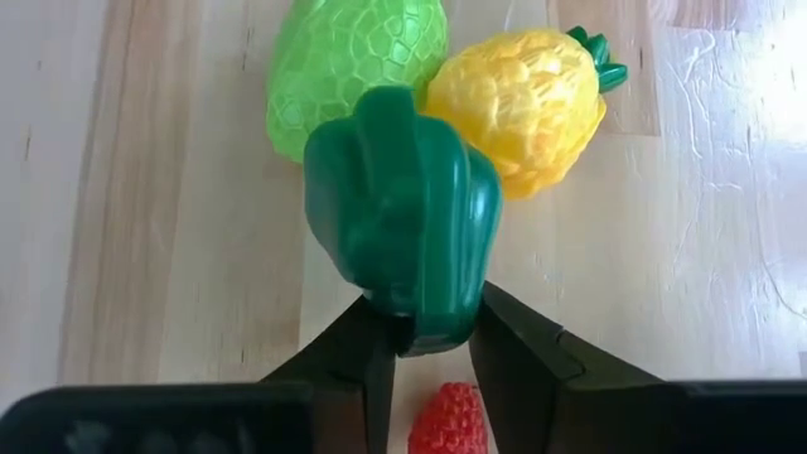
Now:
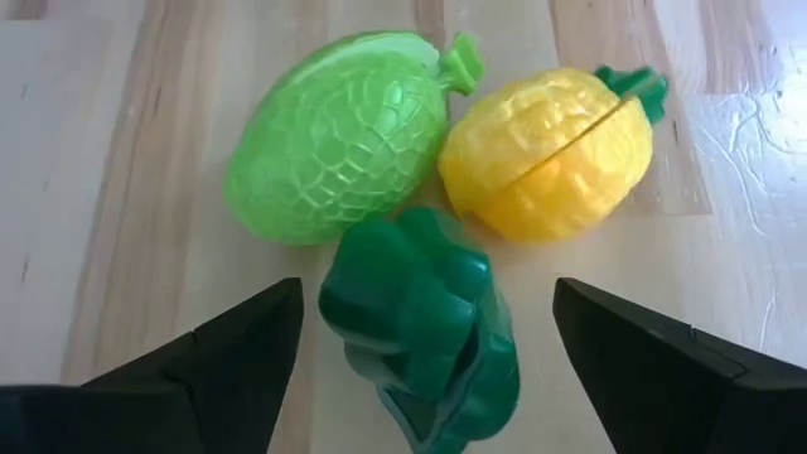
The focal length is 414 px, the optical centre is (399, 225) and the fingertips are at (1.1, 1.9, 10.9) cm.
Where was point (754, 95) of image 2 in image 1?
[715, 31]
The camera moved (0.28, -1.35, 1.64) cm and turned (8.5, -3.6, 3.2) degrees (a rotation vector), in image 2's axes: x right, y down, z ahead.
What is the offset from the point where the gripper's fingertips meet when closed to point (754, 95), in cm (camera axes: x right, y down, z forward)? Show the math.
In image 1: (715, 31)
Lens distortion: small
With the camera's turn undone = (715, 31) rotated by (-8.5, 3.6, -3.2) degrees = (728, 77)
Parallax in x = 728 − 754 = -26 px
Pixels from centre = 728 − 399 = 329 px
Depth = (focal length × move right − pixels from centre × move ahead) / parallax = (414 × 0.28 − 329 × 1.64) / (-26) = (115.92 − 539.56) / (-26) = -423.64 / (-26) = 16.3 cm
Right of the camera ≈ 14.2 cm
Down from the camera ≈ -5.2 cm
From the fingertips = (right, down, depth) − fingertips = (14.2, -5.2, 16.3) − (1.1, 1.9, 10.9) = (13.1, -7.1, 5.4) cm
Between the fingers? no
